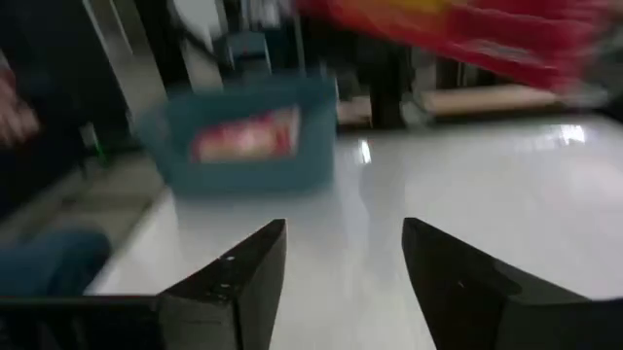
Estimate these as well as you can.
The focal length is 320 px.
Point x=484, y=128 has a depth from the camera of 53.1cm.
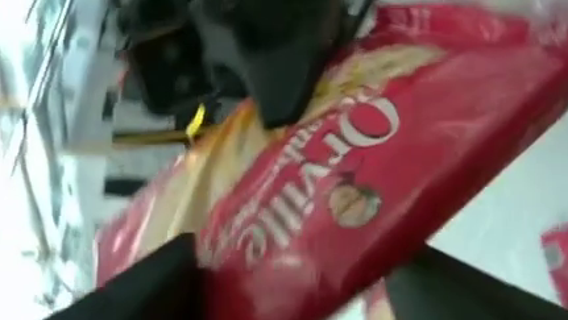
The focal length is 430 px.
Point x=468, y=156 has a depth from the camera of 8.4cm.
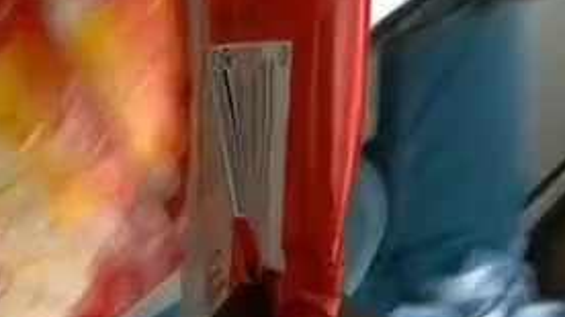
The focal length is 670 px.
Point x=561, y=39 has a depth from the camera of 208.4cm.
